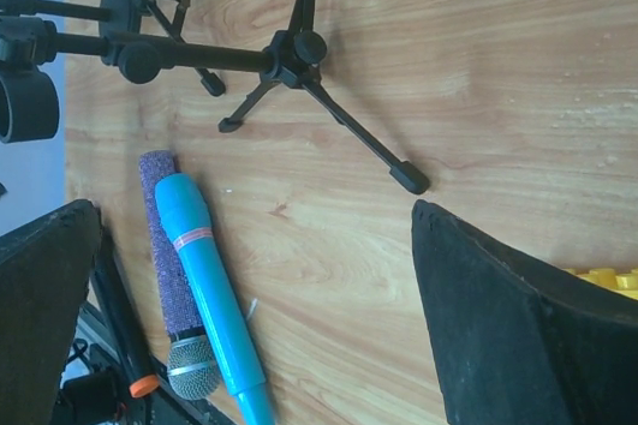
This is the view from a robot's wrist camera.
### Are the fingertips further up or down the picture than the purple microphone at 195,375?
The fingertips are further up in the picture.

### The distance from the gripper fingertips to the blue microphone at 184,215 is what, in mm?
About 329 mm straight-line.

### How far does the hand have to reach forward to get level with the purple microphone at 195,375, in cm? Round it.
About 5 cm along the axis.

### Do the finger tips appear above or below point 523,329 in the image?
In the image, the finger tips are above point 523,329.

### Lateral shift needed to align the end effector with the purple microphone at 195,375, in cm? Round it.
Just about 6 cm left.

